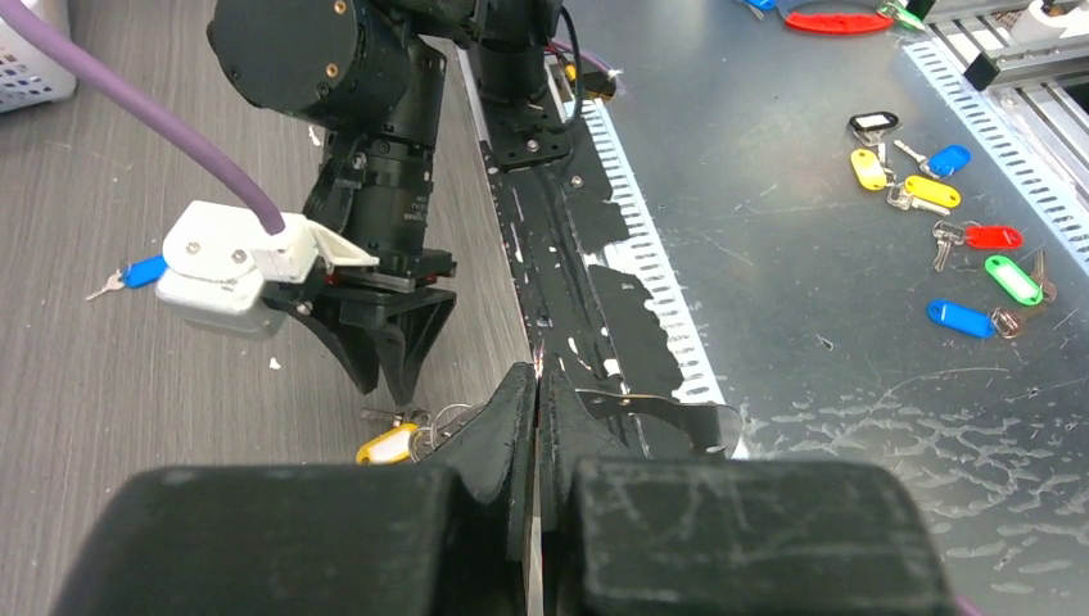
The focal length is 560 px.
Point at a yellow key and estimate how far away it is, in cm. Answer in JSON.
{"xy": [931, 191], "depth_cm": 49.0}
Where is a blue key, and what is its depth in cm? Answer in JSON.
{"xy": [947, 313], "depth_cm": 43.4}
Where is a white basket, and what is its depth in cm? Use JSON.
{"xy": [35, 82], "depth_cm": 51.4}
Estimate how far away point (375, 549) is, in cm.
3.2
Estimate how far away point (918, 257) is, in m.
0.46
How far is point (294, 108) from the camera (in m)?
0.21
